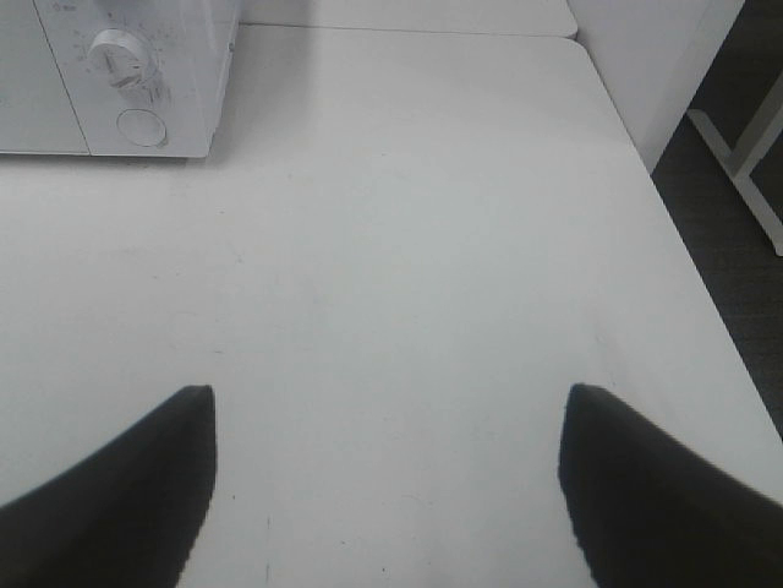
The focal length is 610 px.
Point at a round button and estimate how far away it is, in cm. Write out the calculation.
Location: (140, 128)
Opposite edges: (118, 128), (165, 128)
Size in pixels = 165 - 118 = 47 px
Physical size ≈ 3.6 cm
Distance = focal length × physical size / size in pixels = 610 × 3.6 / 47 = 46.7 cm
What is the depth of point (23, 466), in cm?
35.2
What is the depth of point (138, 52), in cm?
41.8
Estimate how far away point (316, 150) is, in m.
0.550
